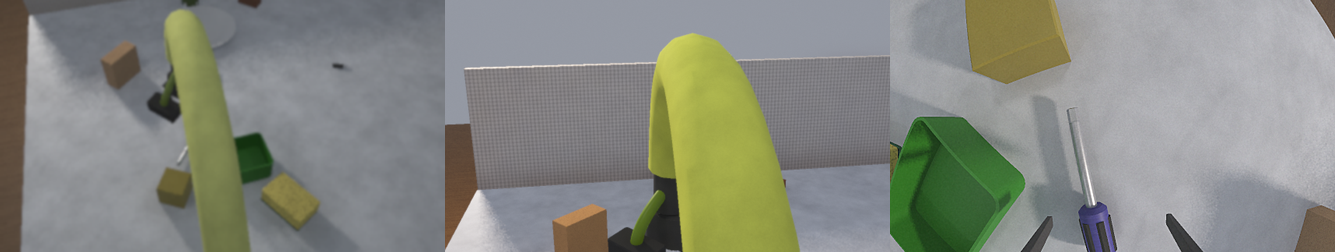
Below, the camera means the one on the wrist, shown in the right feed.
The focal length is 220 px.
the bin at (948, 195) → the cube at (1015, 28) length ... 162 mm
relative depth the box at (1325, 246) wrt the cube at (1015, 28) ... 29 mm
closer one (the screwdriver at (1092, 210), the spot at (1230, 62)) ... The screwdriver at (1092, 210)
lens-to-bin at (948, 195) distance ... 157 mm
